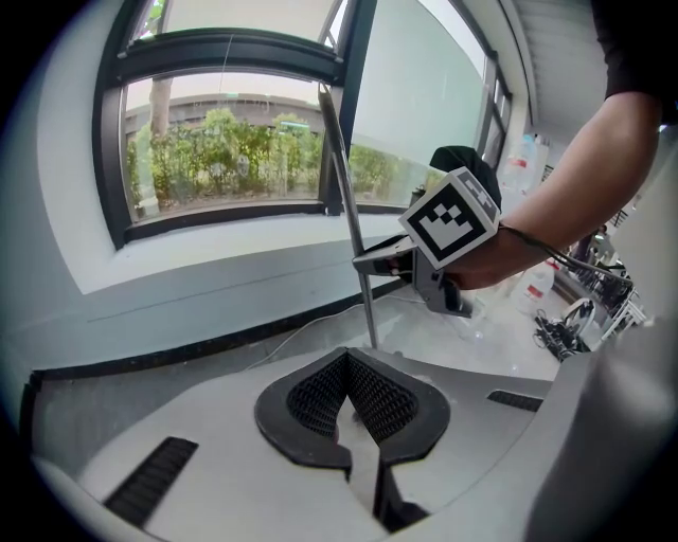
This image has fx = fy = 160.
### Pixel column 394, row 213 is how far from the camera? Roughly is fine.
The range from the camera to pixel column 394, row 213 is 0.99 meters.

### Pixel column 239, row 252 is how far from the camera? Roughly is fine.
The range from the camera to pixel column 239, row 252 is 0.37 meters.

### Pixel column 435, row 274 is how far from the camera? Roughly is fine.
The range from the camera to pixel column 435, row 274 is 0.16 meters.

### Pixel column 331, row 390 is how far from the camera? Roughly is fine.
The range from the camera to pixel column 331, row 390 is 0.08 meters.

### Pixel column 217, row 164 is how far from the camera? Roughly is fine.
The range from the camera to pixel column 217, row 164 is 0.46 meters.

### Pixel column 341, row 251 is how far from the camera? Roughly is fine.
The range from the camera to pixel column 341, row 251 is 0.54 meters.

